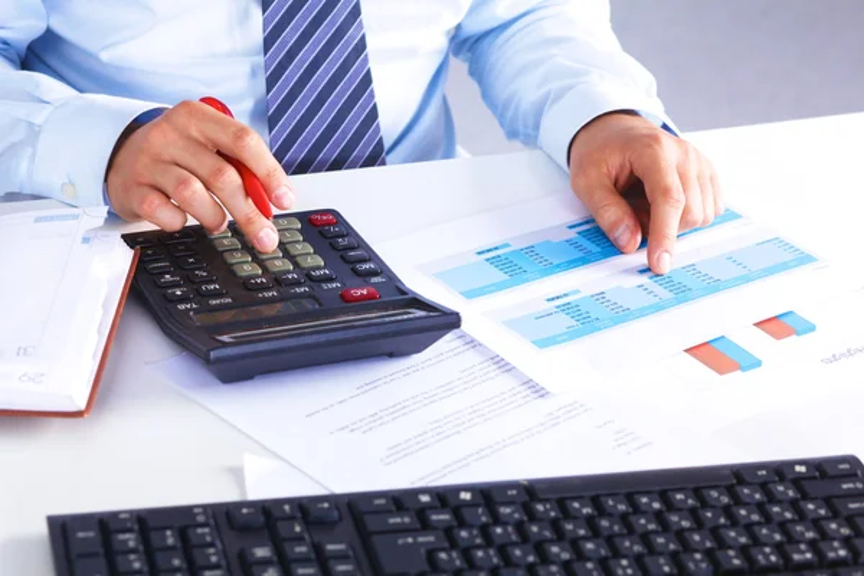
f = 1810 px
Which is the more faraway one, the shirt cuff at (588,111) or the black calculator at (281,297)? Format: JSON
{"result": "shirt cuff"}

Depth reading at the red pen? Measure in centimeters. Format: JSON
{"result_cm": 101.7}

